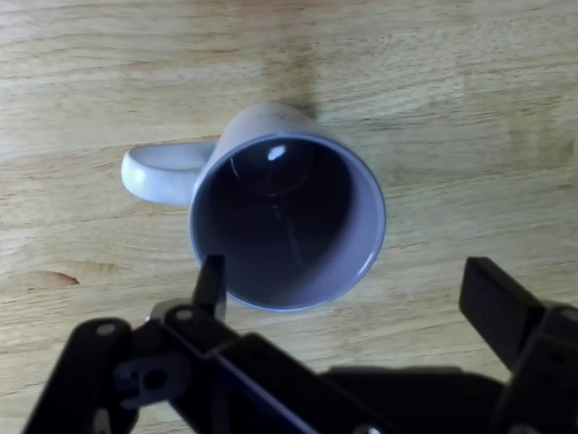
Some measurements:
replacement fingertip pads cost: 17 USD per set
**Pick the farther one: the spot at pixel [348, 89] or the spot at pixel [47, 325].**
the spot at pixel [47, 325]

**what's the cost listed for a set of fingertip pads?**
17 USD per set

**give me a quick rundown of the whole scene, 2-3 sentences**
A plain whitish mug sits on a light wood-grain surface, with its open top facing the camera and its handle pointing left. Black gripper fingers come in from the bottom of the frame, one on the left and one on the right. Nothing else is sitting on the surface in view.

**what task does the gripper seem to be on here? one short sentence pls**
It looks to be lining up to grasp a mug.

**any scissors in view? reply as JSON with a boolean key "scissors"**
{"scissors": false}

